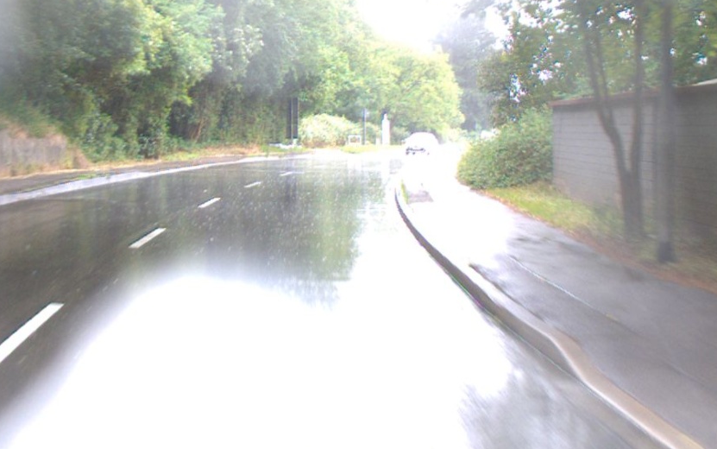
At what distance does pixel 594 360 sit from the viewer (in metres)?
9.36

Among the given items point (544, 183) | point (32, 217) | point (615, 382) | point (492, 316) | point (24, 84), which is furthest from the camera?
point (24, 84)

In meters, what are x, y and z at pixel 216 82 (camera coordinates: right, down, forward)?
(-6.31, -6.01, 61.45)

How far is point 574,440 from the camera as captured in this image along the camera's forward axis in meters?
7.18

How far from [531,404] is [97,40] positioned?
1335 inches

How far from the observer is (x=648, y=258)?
1530 cm

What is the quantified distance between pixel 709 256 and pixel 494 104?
2638 centimetres

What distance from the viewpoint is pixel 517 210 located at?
2360 centimetres

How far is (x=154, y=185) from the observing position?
180 ft

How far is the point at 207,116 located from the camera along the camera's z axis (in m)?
63.0

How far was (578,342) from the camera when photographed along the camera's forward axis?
985 centimetres

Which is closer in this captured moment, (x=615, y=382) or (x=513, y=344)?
(x=615, y=382)

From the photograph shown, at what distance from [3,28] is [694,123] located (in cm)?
1620

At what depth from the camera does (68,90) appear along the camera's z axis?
4220 cm

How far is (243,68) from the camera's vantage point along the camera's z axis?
62.0m

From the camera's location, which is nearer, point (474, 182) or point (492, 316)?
point (492, 316)

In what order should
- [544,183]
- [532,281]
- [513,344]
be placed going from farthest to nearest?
[544,183] > [532,281] > [513,344]

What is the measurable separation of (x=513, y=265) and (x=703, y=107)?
161 inches

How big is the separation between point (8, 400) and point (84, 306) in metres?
4.02

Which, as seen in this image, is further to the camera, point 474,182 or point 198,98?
point 198,98

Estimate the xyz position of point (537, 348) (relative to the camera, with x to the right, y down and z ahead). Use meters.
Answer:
(1.32, 0.87, 10.54)

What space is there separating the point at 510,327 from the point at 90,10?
28.8m

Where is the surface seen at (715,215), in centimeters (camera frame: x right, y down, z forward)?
(418, -12, 1687)
